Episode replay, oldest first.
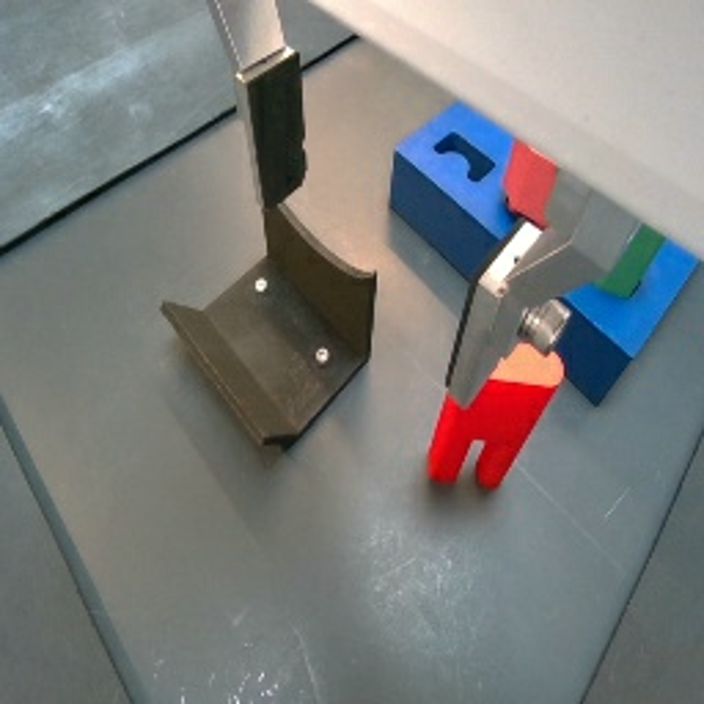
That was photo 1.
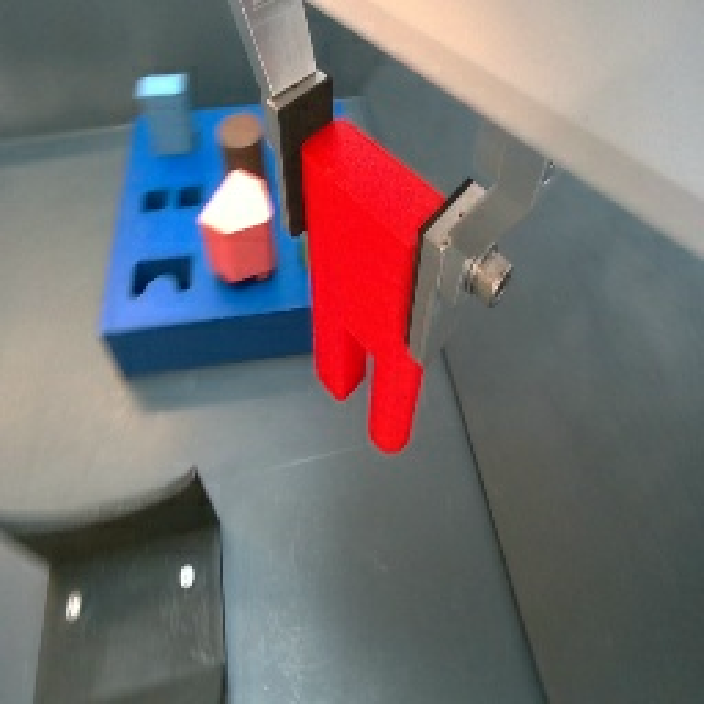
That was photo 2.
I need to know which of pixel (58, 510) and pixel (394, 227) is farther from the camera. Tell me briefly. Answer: Looks like pixel (58, 510).
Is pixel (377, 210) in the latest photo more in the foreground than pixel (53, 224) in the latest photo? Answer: Yes
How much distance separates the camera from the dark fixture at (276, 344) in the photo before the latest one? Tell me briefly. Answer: 0.340m or so.
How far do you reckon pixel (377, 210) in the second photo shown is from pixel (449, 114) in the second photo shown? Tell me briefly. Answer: approx 0.377m
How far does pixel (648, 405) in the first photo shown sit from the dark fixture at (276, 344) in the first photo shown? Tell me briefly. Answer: I get 0.291m.
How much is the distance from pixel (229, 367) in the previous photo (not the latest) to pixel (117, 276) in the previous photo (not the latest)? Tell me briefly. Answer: Best guess: 0.149m.
